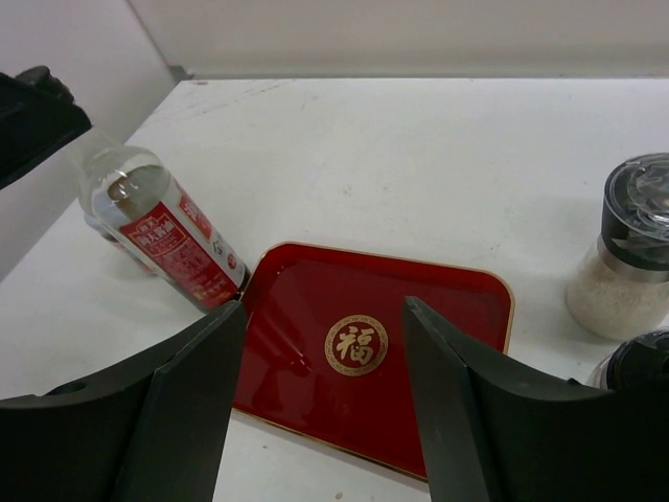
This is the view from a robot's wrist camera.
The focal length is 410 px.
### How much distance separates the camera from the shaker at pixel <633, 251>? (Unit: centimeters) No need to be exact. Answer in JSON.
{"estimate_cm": 23}

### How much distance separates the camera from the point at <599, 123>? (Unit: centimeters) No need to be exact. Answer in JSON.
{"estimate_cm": 42}

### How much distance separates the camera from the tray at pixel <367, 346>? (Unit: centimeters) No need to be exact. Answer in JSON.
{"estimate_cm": 35}

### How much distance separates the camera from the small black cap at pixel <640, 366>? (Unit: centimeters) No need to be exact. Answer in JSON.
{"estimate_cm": 19}

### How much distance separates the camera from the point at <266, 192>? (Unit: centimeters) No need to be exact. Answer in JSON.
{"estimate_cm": 50}

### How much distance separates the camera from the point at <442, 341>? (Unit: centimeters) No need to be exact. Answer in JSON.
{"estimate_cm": 10}

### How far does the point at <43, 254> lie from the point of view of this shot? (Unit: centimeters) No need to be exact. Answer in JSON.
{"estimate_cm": 55}

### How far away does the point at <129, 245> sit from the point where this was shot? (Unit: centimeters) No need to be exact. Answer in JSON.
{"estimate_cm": 31}

